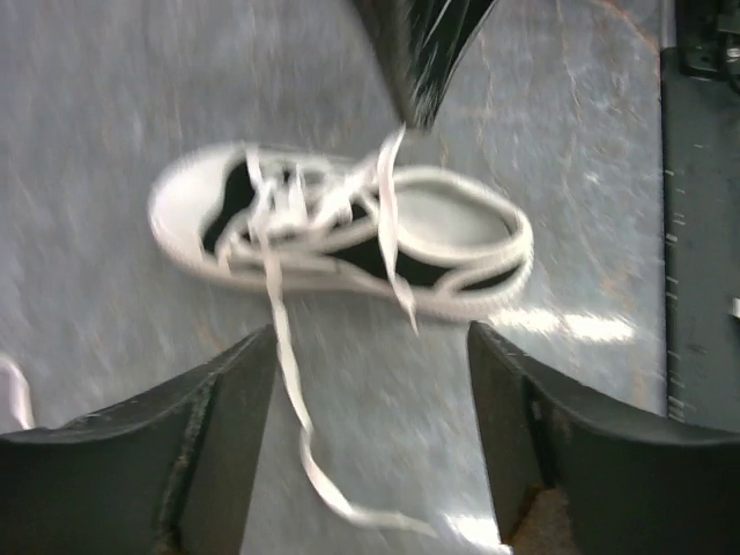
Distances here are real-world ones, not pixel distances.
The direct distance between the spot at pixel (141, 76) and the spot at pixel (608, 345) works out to 41 centimetres.
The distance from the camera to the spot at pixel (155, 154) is 34 centimetres.
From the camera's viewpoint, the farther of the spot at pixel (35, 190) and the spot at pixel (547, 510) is the spot at pixel (35, 190).
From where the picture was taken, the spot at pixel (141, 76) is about 36 centimetres away.
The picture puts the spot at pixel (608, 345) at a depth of 31 centimetres.
